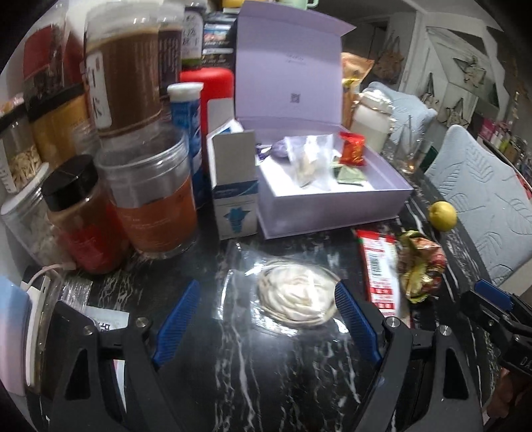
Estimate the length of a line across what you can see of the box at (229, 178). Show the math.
Actual size: about 3.7 cm
Endpoints: (211, 181), (256, 176)
Apparent size = sqrt((256 - 211)^2 + (181 - 176)^2) = 45 px
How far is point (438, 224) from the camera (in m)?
0.260
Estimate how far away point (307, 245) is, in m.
0.224
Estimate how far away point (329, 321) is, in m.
0.165
